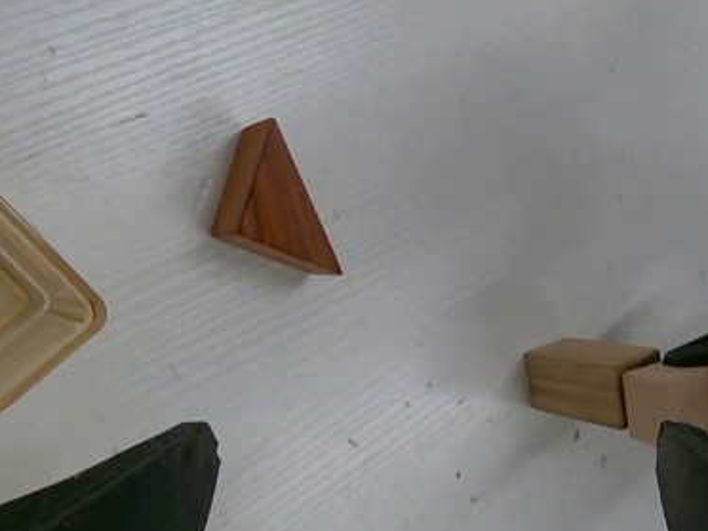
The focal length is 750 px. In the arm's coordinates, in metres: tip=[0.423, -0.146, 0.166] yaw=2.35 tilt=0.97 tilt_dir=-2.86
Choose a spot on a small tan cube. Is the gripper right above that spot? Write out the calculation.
Small tan cube: at (659, 393)
Where the gripper would land: (207, 375)
Offset right in the image ≈ 0.159 m
Offset up in the image ≈ -0.011 m
Image right, in the arm's axes = (cos(yaw), sin(yaw)) = (cos(2.35), sin(2.35)) = (-0.703, 0.711)
Image up, in the arm's axes = (-sin(yaw), cos(yaw)) = (-0.711, -0.703)
Move = offset right * image right + offset up * image up = 0.159 * (-0.703, 0.711) + (-0.011) * (-0.711, -0.703) = (-0.104, 0.121) m
New position = tip + move = (0.423, -0.146) + (-0.104, 0.121) = (0.319, -0.025) m
Length of the move = sqrt((-0.104)^2 + 0.121^2) = 0.160 m
Lined up (within 0.02 m)? 0.160 >= 0.02, so no
